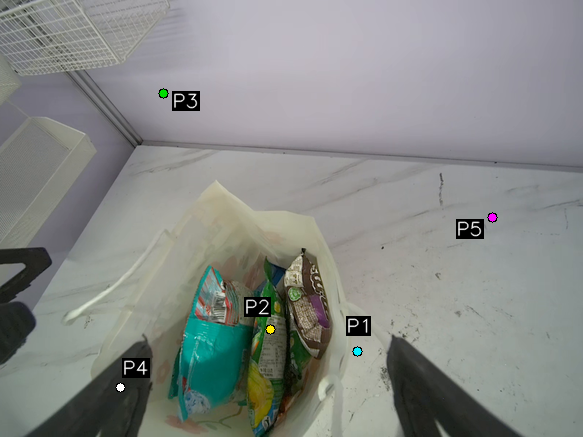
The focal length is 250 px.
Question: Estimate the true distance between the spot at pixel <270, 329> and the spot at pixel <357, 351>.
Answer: 19.7 cm

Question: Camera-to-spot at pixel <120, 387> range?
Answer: 7.2 cm

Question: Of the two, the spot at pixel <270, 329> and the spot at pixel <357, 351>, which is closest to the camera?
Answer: The spot at pixel <270, 329>

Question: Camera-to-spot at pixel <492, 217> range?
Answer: 46.5 cm

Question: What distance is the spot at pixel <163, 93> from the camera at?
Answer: 57.7 cm

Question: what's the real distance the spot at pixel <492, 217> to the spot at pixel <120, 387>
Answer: 56.2 cm

